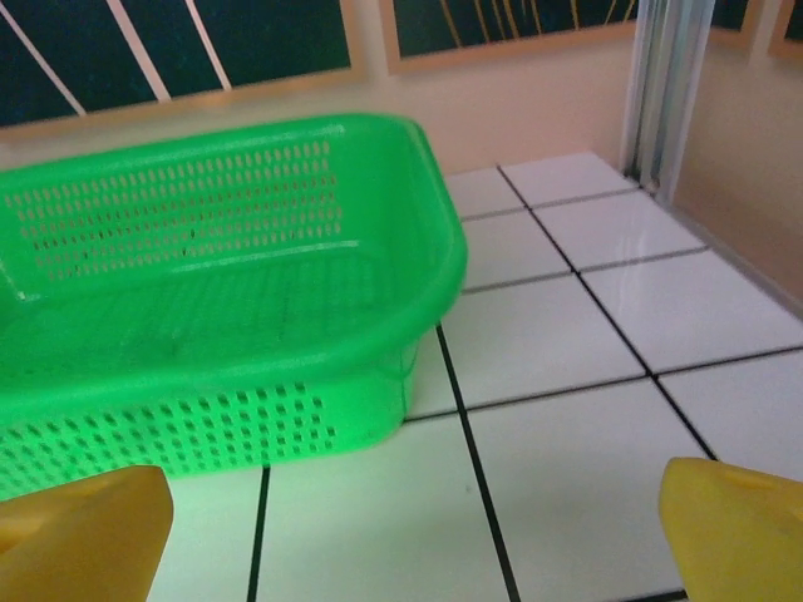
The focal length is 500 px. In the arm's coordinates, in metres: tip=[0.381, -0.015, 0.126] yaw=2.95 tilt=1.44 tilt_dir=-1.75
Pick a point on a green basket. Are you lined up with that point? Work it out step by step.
Green basket: at (212, 315)
Where the gripper would land, going straight down: below the picture
Error right in the picture ≈ -0.147 m
Error up in the picture ≈ 0.221 m
Picture right, in the arm's axes = (cos(yaw), sin(yaw)) = (cos(2.95), sin(2.95)) = (-0.982, 0.190)
Picture up, in the arm's axes = (-sin(yaw), cos(yaw)) = (-0.190, -0.982)
Move = error right × picture right + error up × picture up = -0.147 × (-0.982, 0.190) + 0.221 × (-0.190, -0.982) = (0.102, -0.245) m
Target = tip + move = (0.381, -0.015) + (0.102, -0.245) = (0.483, -0.260) m
Length of the move = √(0.102² + (-0.245)²) = 0.265 m
Lined up (within 0.02 m)? 0.265 ≥ 0.02, so no
